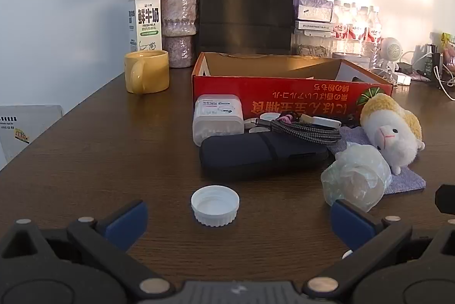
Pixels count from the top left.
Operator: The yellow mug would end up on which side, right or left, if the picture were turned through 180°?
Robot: right
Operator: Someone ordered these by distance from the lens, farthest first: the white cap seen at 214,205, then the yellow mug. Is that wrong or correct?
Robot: wrong
